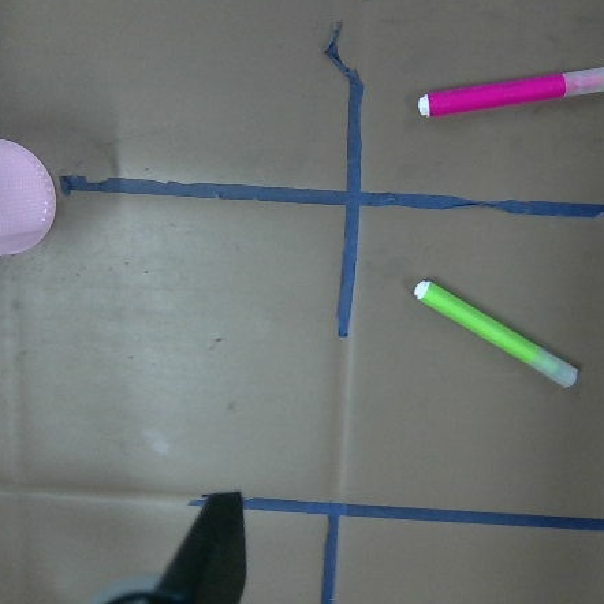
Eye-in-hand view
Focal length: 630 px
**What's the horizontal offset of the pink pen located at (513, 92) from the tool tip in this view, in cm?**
Looks like 7.2 cm right.

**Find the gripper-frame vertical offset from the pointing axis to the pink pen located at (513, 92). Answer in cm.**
The gripper should go 15.7 cm up.

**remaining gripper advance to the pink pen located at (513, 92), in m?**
About 0.279 m, forward only.

